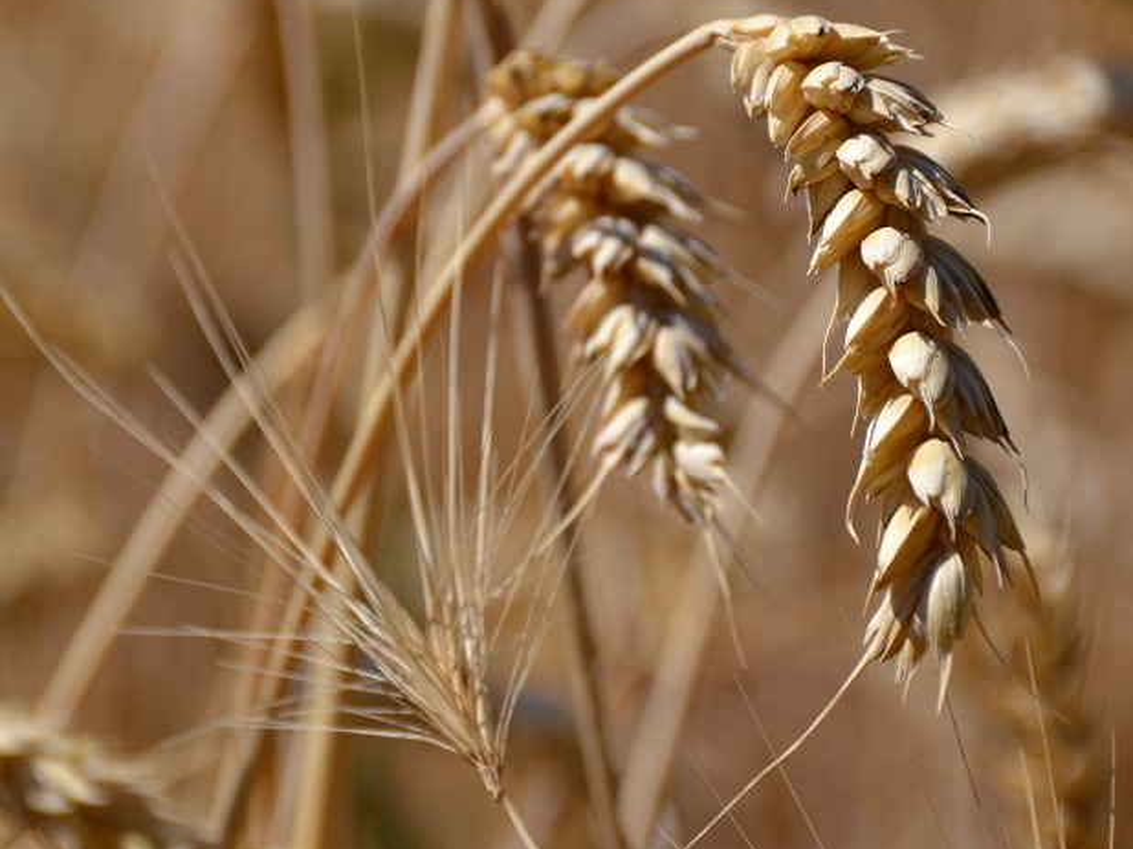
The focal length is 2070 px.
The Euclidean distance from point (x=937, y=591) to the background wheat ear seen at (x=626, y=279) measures 7.7 centimetres.
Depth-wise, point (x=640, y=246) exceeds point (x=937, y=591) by 5.4 centimetres.
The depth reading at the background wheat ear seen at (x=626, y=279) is 27.5 centimetres.
